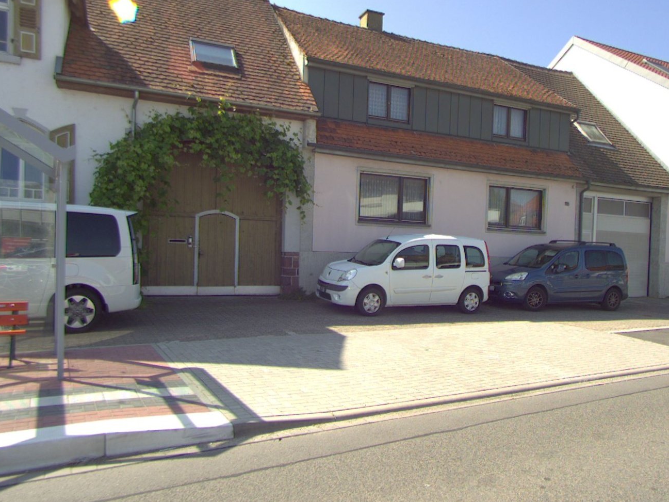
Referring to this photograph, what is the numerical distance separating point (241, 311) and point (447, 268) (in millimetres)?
4862

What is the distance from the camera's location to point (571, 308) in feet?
42.8

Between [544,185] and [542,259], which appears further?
[544,185]

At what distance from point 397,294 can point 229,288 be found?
4.25 metres

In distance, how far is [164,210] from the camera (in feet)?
39.4

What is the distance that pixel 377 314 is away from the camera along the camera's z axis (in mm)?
10954

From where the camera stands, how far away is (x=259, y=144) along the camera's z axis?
12.3m

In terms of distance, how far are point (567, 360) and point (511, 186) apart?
987 cm

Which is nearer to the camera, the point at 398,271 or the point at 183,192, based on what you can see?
the point at 398,271

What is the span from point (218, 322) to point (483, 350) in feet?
15.2

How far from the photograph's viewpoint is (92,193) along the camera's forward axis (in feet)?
33.6

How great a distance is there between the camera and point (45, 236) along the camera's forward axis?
6673 mm

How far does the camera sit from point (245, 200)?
12.8 meters

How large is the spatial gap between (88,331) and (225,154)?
16.8 feet

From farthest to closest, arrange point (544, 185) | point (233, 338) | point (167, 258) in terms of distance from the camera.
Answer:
point (544, 185), point (167, 258), point (233, 338)

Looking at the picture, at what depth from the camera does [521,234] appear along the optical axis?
15862 millimetres

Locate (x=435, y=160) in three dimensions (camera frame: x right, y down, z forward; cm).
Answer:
(283, -245, 1425)

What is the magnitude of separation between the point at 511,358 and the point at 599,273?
8086 mm

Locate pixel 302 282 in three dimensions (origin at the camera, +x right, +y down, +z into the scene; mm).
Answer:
(-824, 779, 13090)

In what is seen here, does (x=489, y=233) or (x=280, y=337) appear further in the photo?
(x=489, y=233)

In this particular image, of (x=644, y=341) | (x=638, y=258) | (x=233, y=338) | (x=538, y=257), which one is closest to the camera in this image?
(x=233, y=338)

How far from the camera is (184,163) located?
1225cm

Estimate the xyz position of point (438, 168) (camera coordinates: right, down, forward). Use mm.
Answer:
(3001, -2275, 14630)
